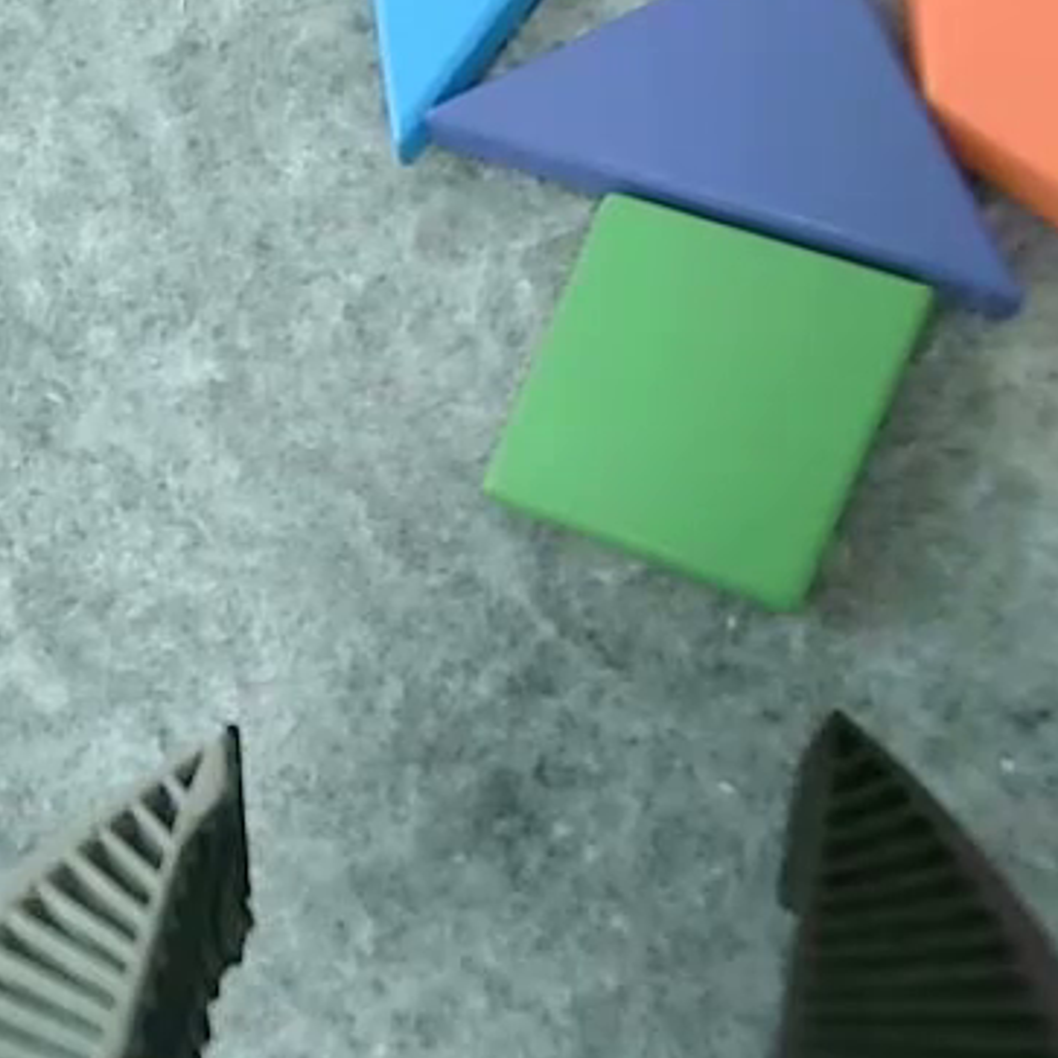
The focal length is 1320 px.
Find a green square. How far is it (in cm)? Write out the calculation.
Position in the image: (721, 362)
Opposite edges: (640, 551), (772, 240)
Size in the image = sqrt((772 - 640)**2 + (551 - 240)**2) = 338 px
True size ~ 3.1 cm
Depth = focal length * true size / size in the image = 1320 * 3.1 / 338 = 12.1 cm
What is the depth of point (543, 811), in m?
0.131
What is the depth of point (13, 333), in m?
0.158
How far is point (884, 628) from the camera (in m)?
0.127
